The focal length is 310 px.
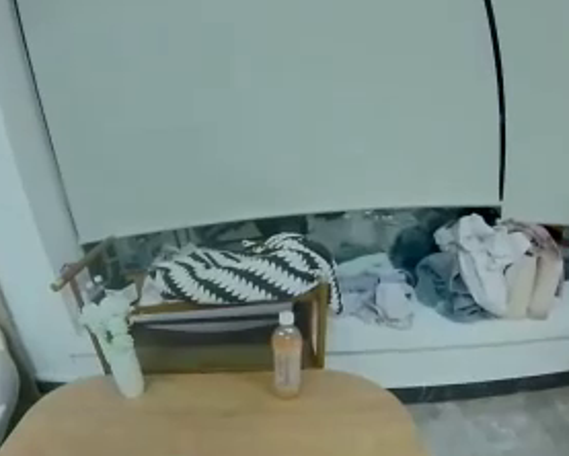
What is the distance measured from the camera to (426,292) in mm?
1278

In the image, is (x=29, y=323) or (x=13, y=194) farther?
(x=29, y=323)

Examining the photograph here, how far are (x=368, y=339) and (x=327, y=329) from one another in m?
0.153

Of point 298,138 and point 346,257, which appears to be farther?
point 346,257

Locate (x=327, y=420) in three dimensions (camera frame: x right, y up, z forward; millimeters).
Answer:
(122, -412, 633)

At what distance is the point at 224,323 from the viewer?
105.7cm

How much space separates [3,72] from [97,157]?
0.504 meters

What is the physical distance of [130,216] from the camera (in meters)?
1.160

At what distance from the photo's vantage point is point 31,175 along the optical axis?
0.948 m

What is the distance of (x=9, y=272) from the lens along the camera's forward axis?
3.193 ft

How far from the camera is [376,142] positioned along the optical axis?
115.7cm

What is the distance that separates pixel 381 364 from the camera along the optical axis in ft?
3.804

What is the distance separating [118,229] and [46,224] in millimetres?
298

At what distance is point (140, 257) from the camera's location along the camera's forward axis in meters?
1.531

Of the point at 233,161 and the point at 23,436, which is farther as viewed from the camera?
the point at 233,161

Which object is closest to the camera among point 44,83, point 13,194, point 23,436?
point 23,436

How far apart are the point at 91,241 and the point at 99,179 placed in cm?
27.8

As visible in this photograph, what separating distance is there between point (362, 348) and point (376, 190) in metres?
0.563

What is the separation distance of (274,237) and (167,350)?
492 millimetres

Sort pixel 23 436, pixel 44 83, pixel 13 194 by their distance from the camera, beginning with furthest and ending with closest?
pixel 44 83 → pixel 13 194 → pixel 23 436

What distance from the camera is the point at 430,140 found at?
1.167m

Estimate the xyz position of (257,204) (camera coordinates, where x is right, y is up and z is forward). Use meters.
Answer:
(-0.095, 0.087, 1.181)

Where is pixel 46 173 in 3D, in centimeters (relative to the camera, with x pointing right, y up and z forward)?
(-91.5, 27.7, 102.9)
